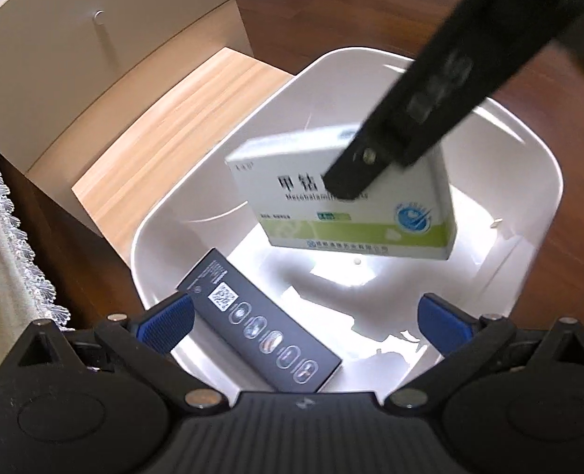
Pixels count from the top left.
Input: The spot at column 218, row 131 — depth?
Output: It's about 40.8 cm away.
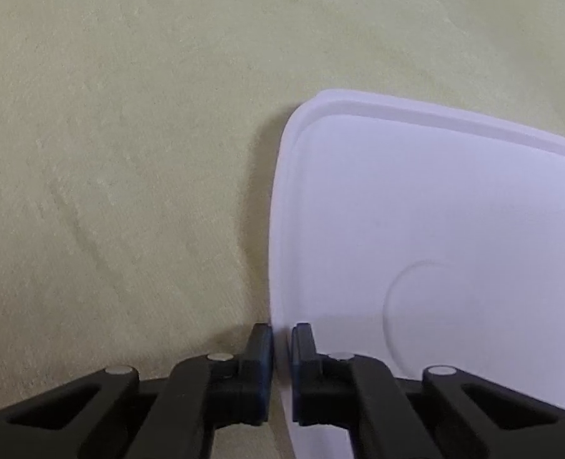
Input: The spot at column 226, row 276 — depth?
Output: It's about 17.1 cm away.
